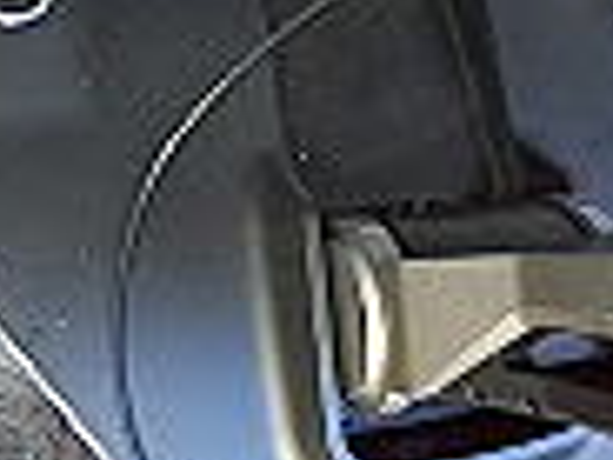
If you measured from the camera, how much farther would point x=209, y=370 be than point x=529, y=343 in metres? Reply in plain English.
About 0.103 m.
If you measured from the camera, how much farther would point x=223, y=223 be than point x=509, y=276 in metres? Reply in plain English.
About 0.145 m.
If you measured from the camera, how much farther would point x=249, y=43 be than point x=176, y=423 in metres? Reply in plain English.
About 0.068 m.
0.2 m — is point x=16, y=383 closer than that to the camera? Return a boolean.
False
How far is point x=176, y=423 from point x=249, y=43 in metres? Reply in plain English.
They're about 0.272 m apart.
